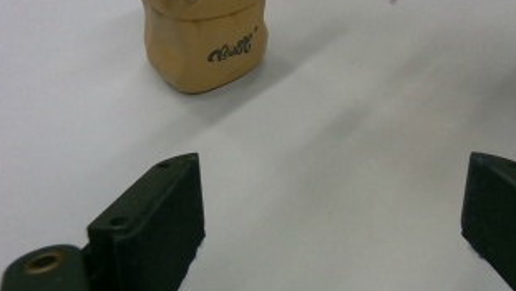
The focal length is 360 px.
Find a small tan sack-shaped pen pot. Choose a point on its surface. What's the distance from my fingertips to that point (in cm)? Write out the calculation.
Where the fingertips would meet: at (335, 172), depth ≈ 11.4 cm
Small tan sack-shaped pen pot: at (206, 34), depth ≈ 21.4 cm
Ahead = object depth - fingertip depth = 21.4 - 11.4 = 10.0 cm
Right of the fingertips ≈ -6.8 cm
Down from the fingertips ≈ -7.5 cm
Total distance = sqrt(ahead^2 + right^2 + down^2) = sqrt(10.0^2 + (-6.8)^2 + (-7.5)^2) = 14.2 cm
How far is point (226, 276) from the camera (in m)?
0.185
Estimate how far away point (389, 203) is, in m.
0.220
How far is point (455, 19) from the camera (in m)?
0.338
